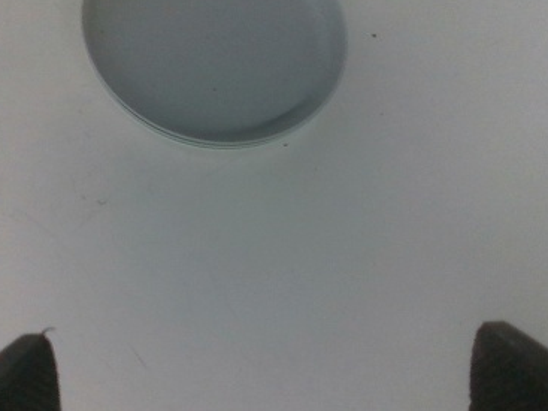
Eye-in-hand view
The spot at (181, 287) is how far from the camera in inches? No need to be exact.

16 inches

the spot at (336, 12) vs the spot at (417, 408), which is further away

The spot at (336, 12)

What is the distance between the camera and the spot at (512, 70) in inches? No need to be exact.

21 inches

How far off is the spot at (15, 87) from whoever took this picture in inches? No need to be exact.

17 inches

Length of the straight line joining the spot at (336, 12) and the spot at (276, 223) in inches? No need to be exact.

7 inches

